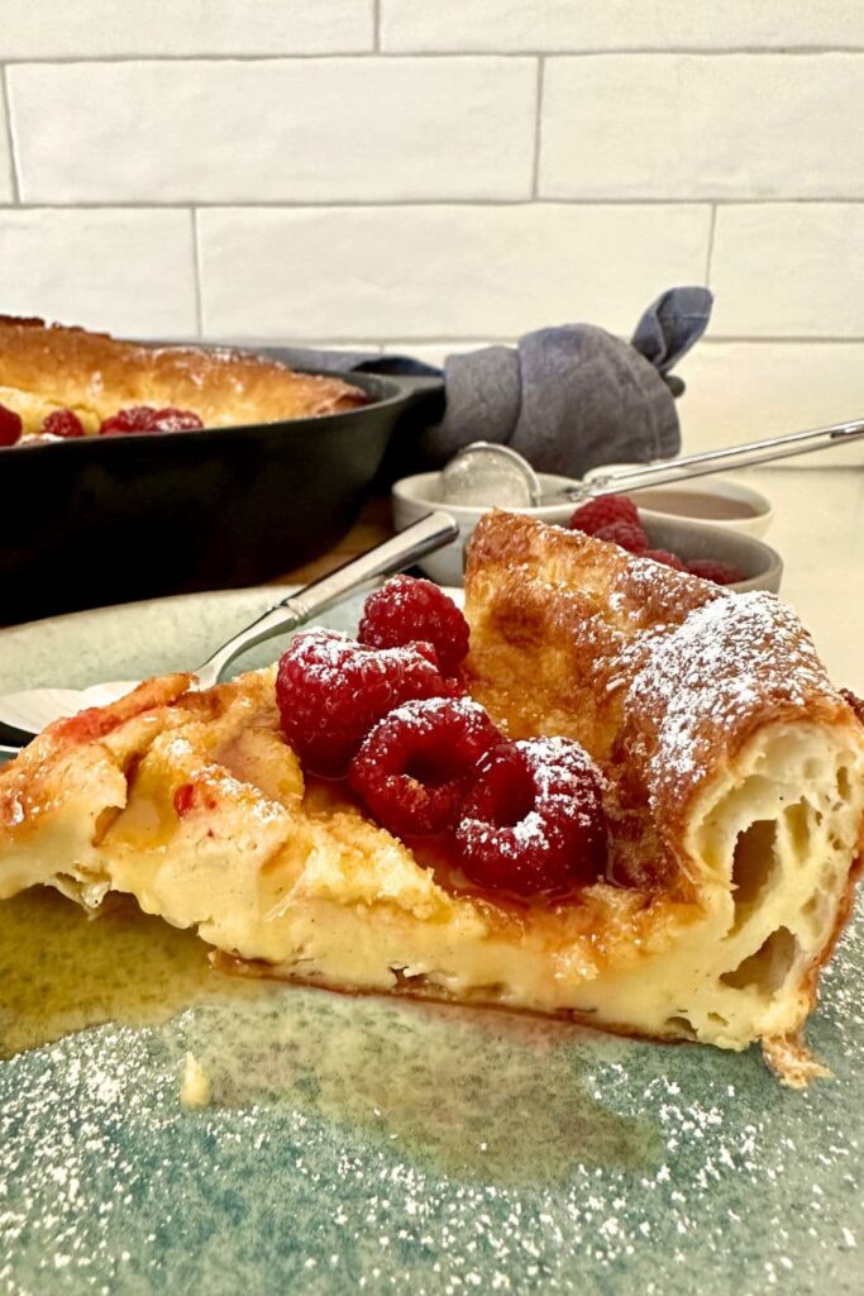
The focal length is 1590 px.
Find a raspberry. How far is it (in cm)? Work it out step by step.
Position in the image: (345, 692)
Opposite edges: (282, 722), (434, 652)
Size in the image = √((434 − 282)² + (722 − 652)²) = 167 px
Physical size ≈ 2.2 cm
Depth = focal length × physical size / size in the image = 1590 × 2.2 / 167 = 20.9 cm
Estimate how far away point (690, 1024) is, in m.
0.196
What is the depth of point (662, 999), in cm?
19.6
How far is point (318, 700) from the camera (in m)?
0.207
